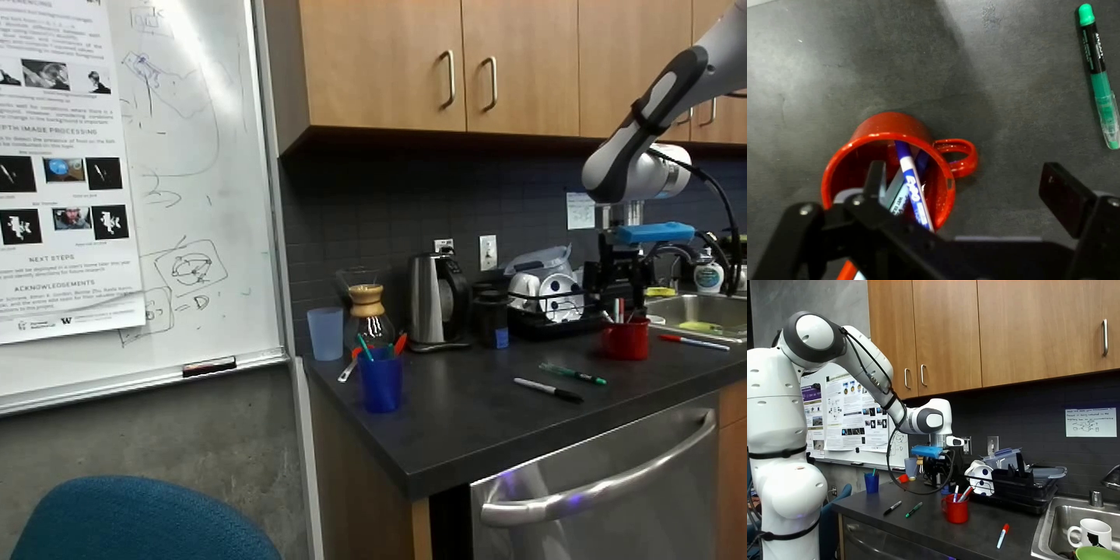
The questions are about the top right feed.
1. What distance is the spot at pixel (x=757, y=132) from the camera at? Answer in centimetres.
about 25.5 cm
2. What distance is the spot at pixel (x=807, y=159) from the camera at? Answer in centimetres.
about 26.7 cm
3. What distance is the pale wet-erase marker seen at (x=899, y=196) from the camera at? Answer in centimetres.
about 21.2 cm
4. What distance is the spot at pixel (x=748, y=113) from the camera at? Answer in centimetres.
about 24.8 cm
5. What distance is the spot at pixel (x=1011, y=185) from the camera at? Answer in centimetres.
about 29.2 cm
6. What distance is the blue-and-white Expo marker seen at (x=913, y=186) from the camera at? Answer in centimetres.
about 20.5 cm
